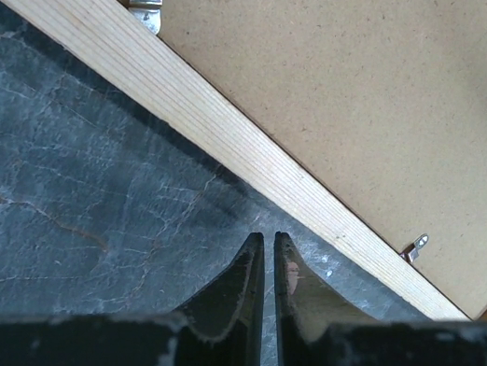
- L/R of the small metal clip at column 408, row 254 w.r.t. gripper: Right
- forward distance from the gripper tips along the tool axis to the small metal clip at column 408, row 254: 2 cm
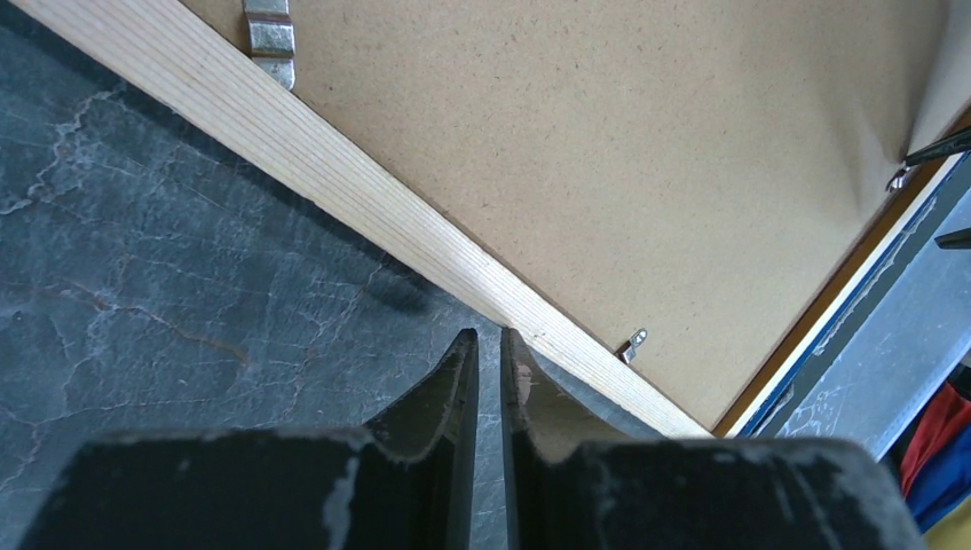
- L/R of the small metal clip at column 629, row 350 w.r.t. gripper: Right
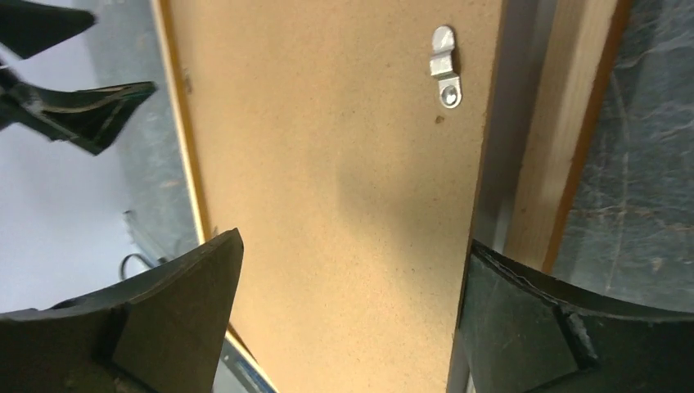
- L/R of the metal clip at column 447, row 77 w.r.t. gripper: Right
